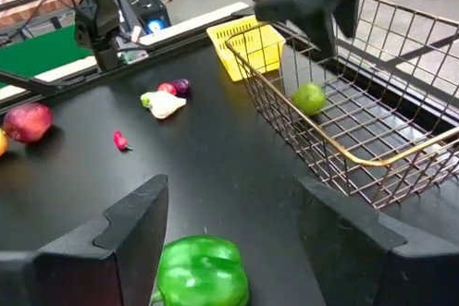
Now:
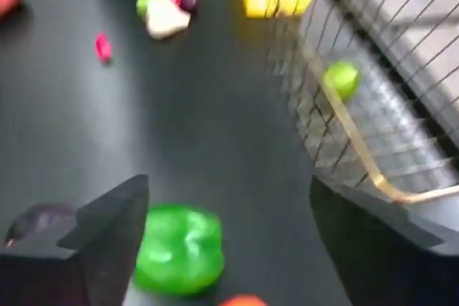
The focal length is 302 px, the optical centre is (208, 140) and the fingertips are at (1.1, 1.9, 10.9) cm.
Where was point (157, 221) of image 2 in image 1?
[182, 253]
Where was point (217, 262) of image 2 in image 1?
[241, 281]
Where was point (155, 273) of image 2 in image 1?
[187, 300]
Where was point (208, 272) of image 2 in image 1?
[235, 292]
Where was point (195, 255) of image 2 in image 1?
[220, 277]
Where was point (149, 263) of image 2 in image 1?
[181, 290]
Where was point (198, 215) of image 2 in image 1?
[217, 242]
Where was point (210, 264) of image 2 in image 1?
[234, 285]
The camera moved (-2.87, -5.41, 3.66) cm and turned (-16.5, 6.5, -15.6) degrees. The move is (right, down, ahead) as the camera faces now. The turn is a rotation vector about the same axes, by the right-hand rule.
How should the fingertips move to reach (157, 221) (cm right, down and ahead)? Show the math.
Match in image 1: (182, 253)
Lens distortion: small
With the camera's turn undone = (182, 253) rotated by (16.5, -6.5, 15.6) degrees = (133, 148)
Shift in y = 148 − 221 = -73 px
Pixels from centre = 148 − 140 = 8 px
Depth = (focal length × move down − pixels from centre × move ahead) ÷ shift = (302 × (-5.41) − 8 × 3.66) ÷ (-73) = (-1633.82 − 29.28) ÷ (-73) = -1663.1 ÷ (-73) = 22.8 cm
Right of the camera = (x − centre x) × depth ÷ focal length = (157 − 208) × 22.8 ÷ 302 = -3.9 cm
Down from the camera = (y − centre y) × depth ÷ focal length = (221 − 140) × 22.8 ÷ 302 = 6.1 cm
From the fingertips = (right, down, depth) − fingertips = (-3.9, 6.1, 22.8) − (1.1, 1.9, 10.9) = (-5.0, 4.2, 11.9) cm
Between the fingers? no
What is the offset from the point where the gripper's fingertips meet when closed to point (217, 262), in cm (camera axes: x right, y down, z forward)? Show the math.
Match in image 1: (241, 281)
Lens distortion: small
With the camera's turn undone = (241, 281) rotated by (16.5, -6.5, 15.6) degrees = (181, 185)
Shift in y = 185 − 262 = -77 px
Pixels from centre = 185 − 140 = 45 px
Depth = (focal length × move down − pixels from centre × move ahead) ÷ shift = (302 × (-5.41) − 45 × 3.66) ÷ (-77) = (-1633.82 − 164.7) ÷ (-77) = -1798.52 ÷ (-77) = 23.4 cm
Right of the camera = (x − centre x) × depth ÷ focal length = (217 − 208) × 23.4 ÷ 302 = 0.7 cm
Down from the camera = (y − centre y) × depth ÷ focal length = (262 − 140) × 23.4 ÷ 302 = 9.5 cm
From the fingertips = (right, down, depth) − fingertips = (0.7, 9.5, 23.4) − (1.1, 1.9, 10.9) = (-0.4, 7.6, 12.5) cm
Between the fingers? no
